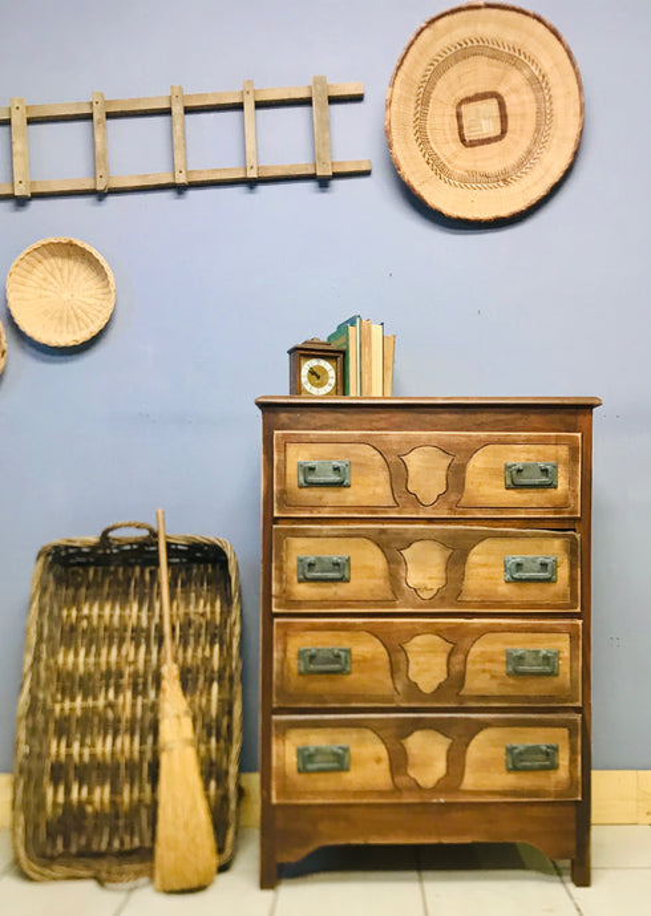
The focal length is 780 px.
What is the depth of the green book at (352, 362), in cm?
194.7
